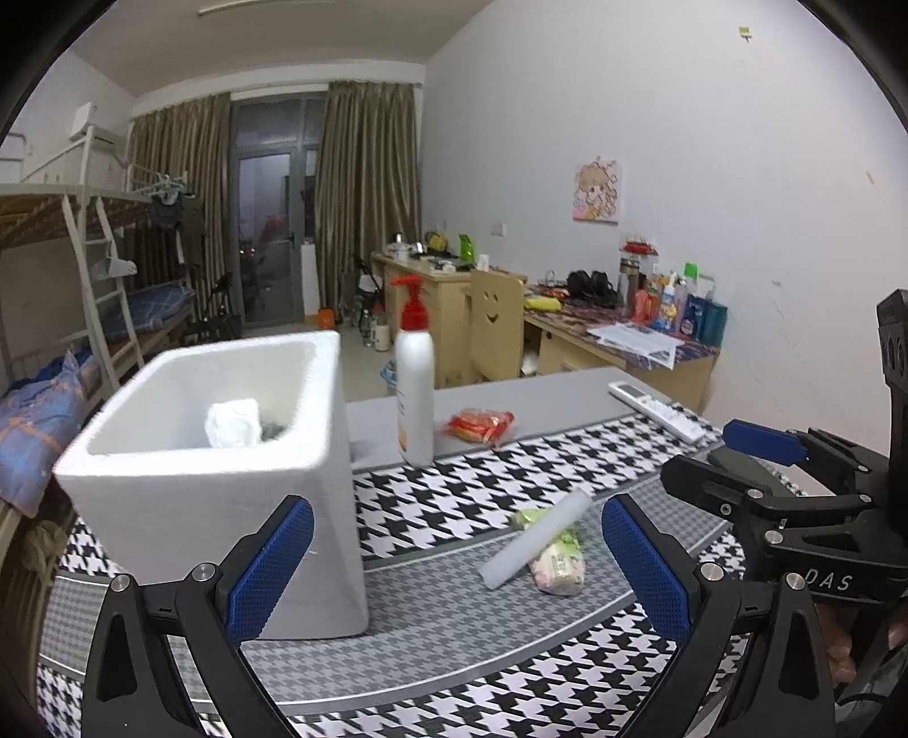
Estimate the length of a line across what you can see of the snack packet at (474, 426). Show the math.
True span ≈ 7.2 cm
Edge pixels: (448, 424), (507, 429)
Span in pixels = √((507 − 448)² + (429 − 424)²) = 59 px
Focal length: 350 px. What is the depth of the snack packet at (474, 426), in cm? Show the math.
Distance from the camera = focal length × true span ÷ span in pixels = 350 × 7.2 ÷ 59 = 42.7 cm
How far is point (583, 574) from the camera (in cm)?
23.2
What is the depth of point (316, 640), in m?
0.186
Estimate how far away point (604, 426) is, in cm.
46.4
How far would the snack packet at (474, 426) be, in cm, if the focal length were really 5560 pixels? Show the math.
Distance from the camera = focal length × true span ÷ span in pixels = 5560 × 7.2 ÷ 59 = 678.5 cm
